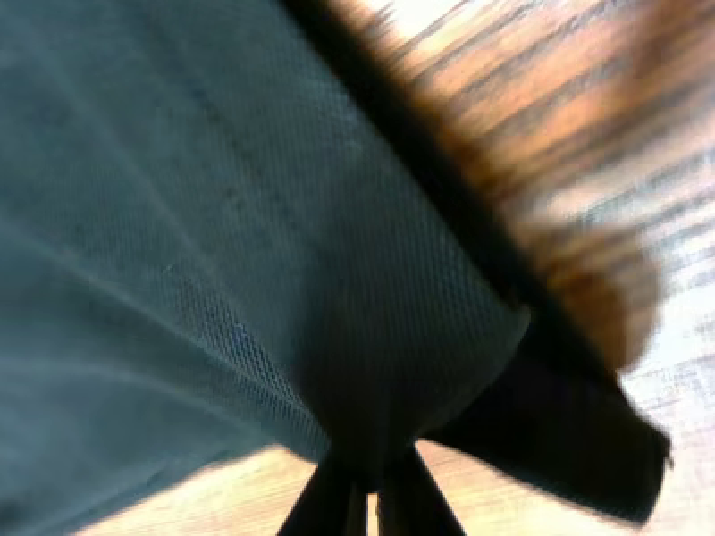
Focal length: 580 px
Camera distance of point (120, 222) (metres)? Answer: 0.122m
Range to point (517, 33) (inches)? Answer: 3.0in
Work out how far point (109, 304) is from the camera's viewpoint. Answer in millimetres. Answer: 143mm
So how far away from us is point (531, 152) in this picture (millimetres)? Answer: 86mm
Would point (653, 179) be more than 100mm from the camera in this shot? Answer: no
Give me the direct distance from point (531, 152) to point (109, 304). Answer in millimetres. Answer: 107mm
